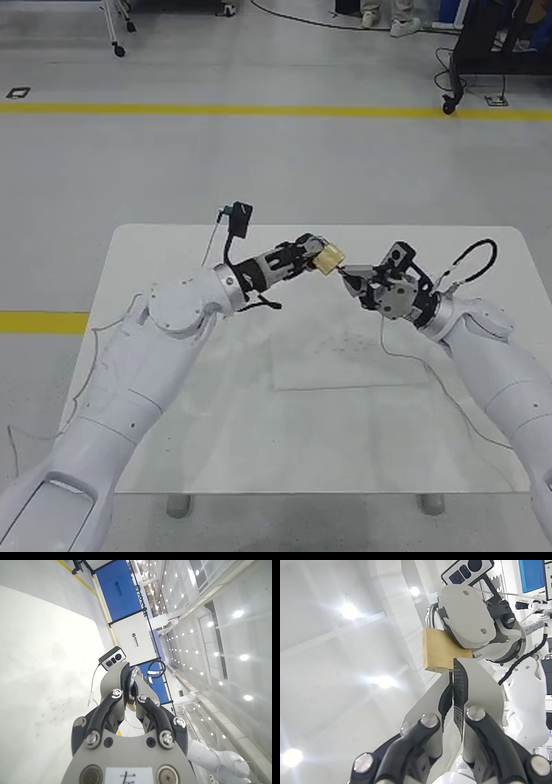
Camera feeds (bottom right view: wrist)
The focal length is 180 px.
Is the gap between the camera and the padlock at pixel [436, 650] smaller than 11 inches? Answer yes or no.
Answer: Yes.
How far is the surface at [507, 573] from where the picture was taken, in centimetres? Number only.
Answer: 607.0
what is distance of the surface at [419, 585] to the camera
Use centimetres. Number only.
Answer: 560.9
